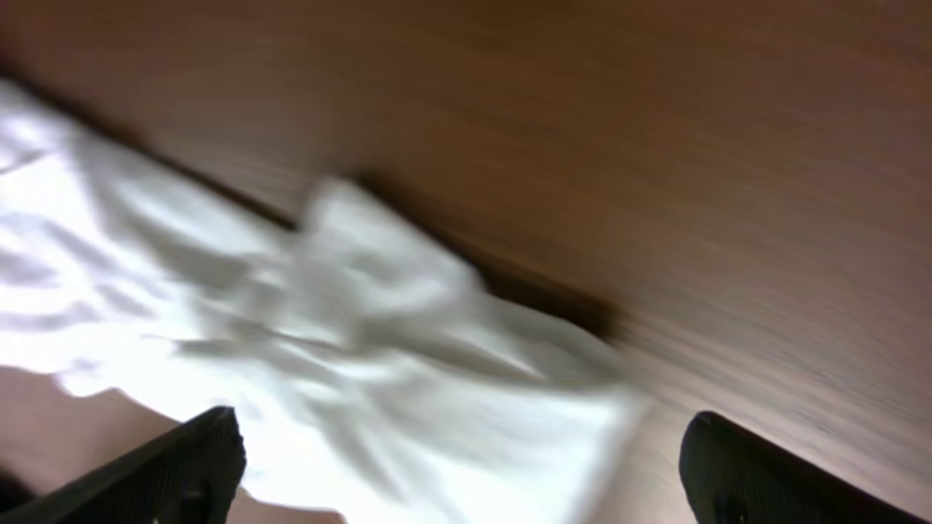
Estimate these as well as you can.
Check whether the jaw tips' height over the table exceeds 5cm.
yes
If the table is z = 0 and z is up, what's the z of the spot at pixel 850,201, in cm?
0.0
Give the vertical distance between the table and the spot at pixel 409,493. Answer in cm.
2.7
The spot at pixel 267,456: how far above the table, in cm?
1.6
